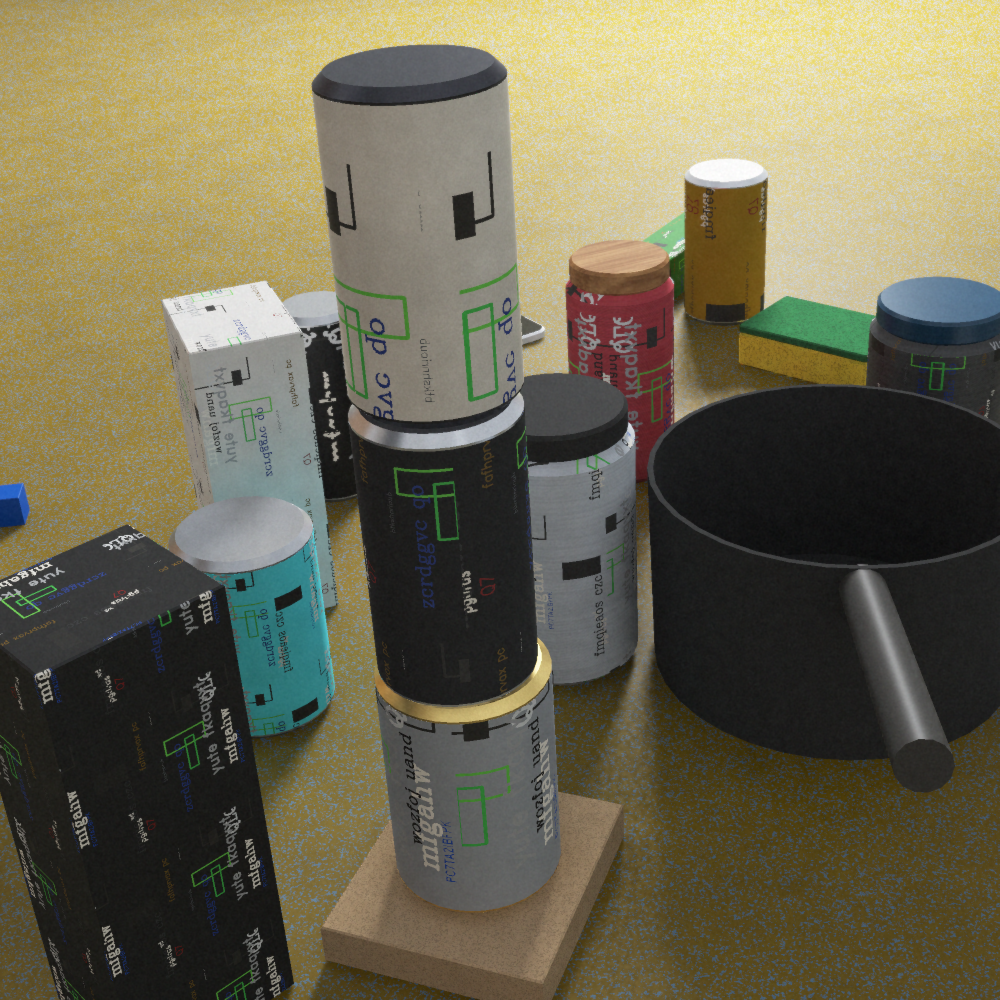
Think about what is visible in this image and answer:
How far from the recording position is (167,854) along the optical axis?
572 mm

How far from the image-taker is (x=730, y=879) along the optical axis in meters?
0.687

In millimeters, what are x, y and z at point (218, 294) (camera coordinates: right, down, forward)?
(-163, -119, 873)

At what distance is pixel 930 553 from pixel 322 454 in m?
0.391

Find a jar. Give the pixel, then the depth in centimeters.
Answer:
(625, 331), 95.5 centimeters

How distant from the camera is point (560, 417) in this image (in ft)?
2.508

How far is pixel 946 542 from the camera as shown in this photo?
87.0 cm

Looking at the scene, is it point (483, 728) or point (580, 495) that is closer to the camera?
point (483, 728)

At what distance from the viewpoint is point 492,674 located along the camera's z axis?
1.928 ft

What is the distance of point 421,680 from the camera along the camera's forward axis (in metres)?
0.588

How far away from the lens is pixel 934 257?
4.415 ft

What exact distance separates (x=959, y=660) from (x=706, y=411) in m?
0.203

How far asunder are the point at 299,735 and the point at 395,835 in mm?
157

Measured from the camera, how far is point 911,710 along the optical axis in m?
0.561

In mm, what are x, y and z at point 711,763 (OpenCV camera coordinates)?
(106, 133, 759)

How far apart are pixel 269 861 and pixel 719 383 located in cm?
63.8

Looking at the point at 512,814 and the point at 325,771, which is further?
the point at 325,771

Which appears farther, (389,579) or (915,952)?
(915,952)
